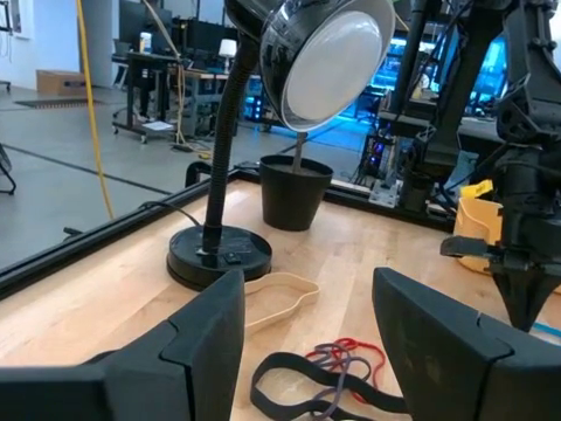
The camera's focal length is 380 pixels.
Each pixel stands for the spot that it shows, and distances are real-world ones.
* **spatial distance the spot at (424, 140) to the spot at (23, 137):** 14 feet
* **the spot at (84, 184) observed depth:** 10 feet
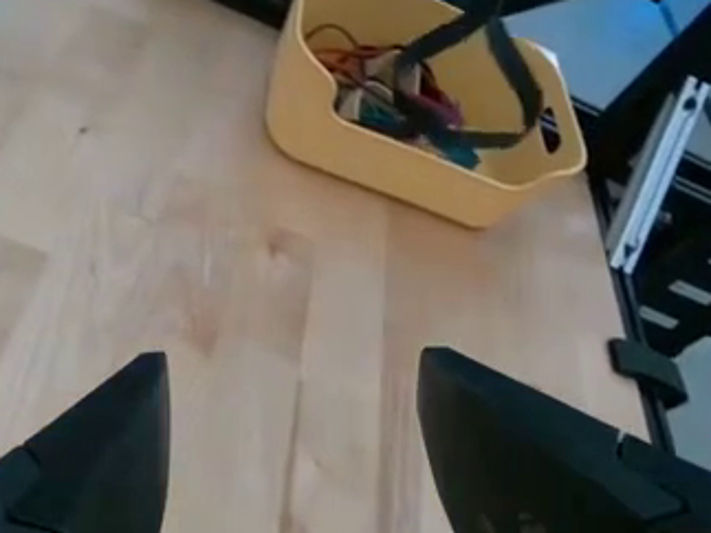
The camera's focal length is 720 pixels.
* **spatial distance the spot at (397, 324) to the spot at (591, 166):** 1 foot
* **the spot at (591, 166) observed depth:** 2 feet
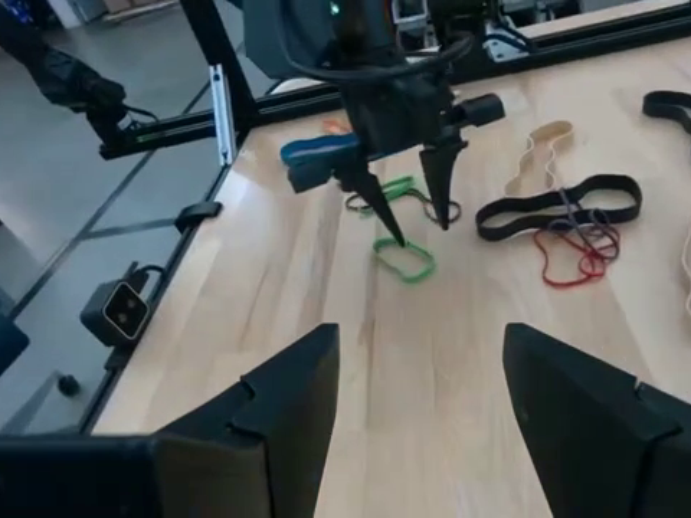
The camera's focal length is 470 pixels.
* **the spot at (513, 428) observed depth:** 1 foot
